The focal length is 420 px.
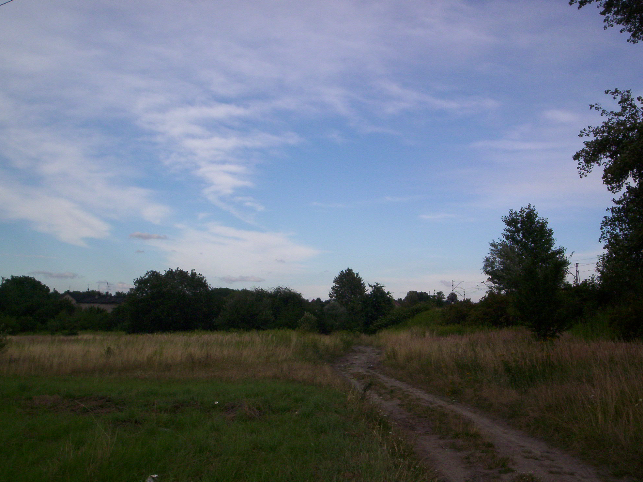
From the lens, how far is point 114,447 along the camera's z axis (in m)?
5.07

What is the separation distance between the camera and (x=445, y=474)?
224 inches

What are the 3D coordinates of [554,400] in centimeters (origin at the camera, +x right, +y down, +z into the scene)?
(470, 323, 838)

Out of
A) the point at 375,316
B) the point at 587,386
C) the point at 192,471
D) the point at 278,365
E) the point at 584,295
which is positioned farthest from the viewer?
the point at 375,316

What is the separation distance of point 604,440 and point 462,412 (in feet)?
11.6

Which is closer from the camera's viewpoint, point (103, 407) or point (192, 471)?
point (192, 471)

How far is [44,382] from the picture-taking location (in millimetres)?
10539

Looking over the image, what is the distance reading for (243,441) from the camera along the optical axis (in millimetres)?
5883

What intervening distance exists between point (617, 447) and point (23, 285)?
77783 millimetres

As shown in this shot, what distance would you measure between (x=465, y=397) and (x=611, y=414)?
14.7 feet

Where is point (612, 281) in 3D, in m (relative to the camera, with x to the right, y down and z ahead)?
(15.99, 2.25, 22.80)

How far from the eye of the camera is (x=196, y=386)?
10635mm

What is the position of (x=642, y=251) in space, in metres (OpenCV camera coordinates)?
(9.89, 0.34, 12.80)

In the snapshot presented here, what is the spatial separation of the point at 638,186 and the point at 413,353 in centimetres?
1008

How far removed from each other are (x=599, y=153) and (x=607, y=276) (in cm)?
1338

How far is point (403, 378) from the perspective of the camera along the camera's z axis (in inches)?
602

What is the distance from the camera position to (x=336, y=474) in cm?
489

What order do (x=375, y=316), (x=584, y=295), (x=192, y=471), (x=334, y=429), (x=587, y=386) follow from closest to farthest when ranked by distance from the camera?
(x=192, y=471), (x=334, y=429), (x=587, y=386), (x=584, y=295), (x=375, y=316)

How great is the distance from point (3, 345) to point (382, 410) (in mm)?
13367

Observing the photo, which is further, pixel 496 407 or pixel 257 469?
pixel 496 407

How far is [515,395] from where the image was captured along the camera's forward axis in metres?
9.70

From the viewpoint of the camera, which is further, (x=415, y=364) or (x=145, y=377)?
(x=415, y=364)

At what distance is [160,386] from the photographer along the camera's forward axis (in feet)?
35.2
